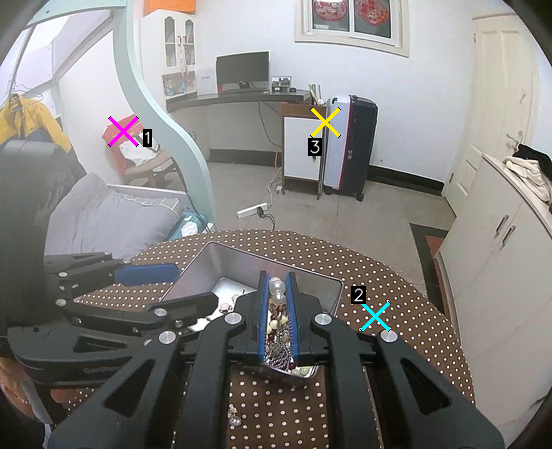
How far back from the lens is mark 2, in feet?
0.7 ft
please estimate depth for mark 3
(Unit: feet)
4.1 ft
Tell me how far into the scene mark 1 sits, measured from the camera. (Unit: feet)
4.0 ft
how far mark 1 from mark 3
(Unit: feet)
4.9 ft
